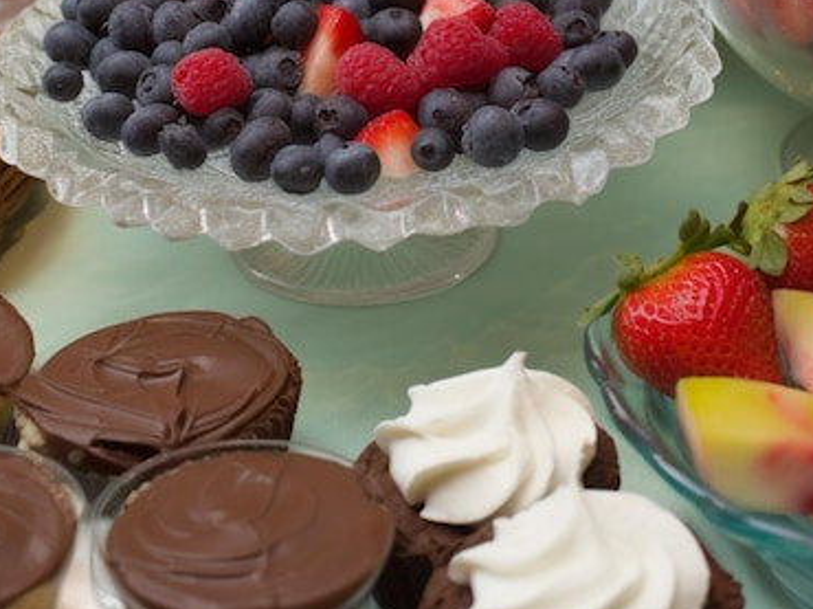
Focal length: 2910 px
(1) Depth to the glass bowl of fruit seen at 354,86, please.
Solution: The glass bowl of fruit seen at 354,86 has a depth from the camera of 80.7 cm.
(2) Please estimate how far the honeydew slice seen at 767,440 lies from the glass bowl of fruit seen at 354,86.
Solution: The estimated distance from the glass bowl of fruit seen at 354,86 to the honeydew slice seen at 767,440 is 17.3 cm.
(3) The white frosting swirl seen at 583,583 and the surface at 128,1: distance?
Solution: The white frosting swirl seen at 583,583 and the surface at 128,1 sit about 25.4 cm from each other.
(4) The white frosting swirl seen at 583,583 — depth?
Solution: In camera coordinates, the white frosting swirl seen at 583,583 has a depth of 67.7 cm.
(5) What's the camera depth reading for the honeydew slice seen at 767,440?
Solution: Measured from the camera, the honeydew slice seen at 767,440 is 69.4 cm away.
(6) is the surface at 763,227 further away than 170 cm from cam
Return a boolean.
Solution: False
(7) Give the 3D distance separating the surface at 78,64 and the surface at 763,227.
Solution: The distance separating the surface at 78,64 and the surface at 763,227 is roughly 21.3 cm.
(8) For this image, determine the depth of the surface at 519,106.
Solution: In this image, the depth of the surface at 519,106 is roughly 79.6 cm.
